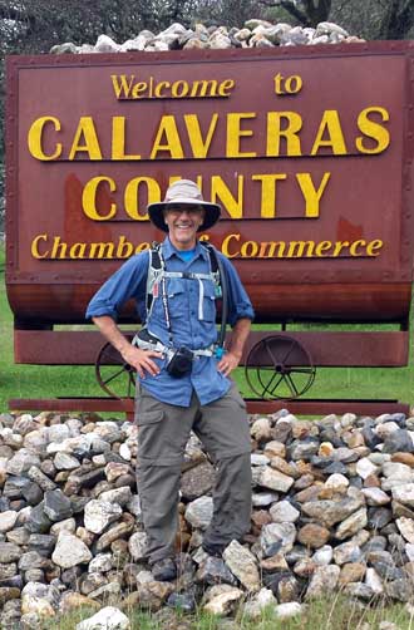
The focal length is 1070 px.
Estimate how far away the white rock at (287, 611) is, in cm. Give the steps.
Opposite edges: (274, 612), (304, 607)
Physical span: about 15.2 cm
Span in pixels = sqrt((304 - 274)^2 + (612 - 607)^2) = 30 px
Depth = focal length * physical span / span in pixels = 1070 * 15.2 / 30 = 542.1 cm
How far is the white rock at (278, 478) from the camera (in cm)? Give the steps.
Opposite edges: (258, 474), (292, 486)
Physical span: about 21.3 cm
Span in pixels = sqrt((292 - 258)^2 + (486 - 474)^2) = 36 px
Depth = focal length * physical span / span in pixels = 1070 * 21.3 / 36 = 633.1 cm
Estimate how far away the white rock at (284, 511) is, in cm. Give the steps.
Opposite edges: (268, 512), (299, 512)
Physical span: about 17.9 cm
Span in pixels = 299 - 268 = 31 px
Depth = focal length * physical span / span in pixels = 1070 * 17.9 / 31 = 617.8 cm
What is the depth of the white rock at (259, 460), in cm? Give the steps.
Opposite edges: (250, 459), (269, 459)
Physical span: about 11.7 cm
Span in pixels = 269 - 250 = 19 px
Depth = focal length * physical span / span in pixels = 1070 * 11.7 / 19 = 658.9 cm
